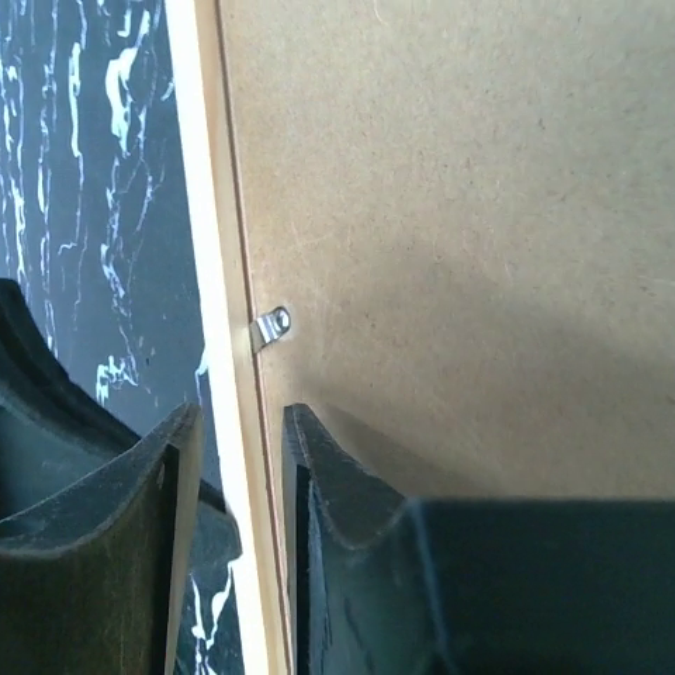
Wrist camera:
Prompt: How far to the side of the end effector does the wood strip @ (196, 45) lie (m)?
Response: It comes to 0.012 meters left.

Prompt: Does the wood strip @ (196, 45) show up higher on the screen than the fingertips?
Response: Yes.

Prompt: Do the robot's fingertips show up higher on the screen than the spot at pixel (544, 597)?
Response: Yes.

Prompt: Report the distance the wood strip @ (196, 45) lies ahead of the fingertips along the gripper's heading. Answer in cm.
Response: The wood strip @ (196, 45): 9.3 centimeters.

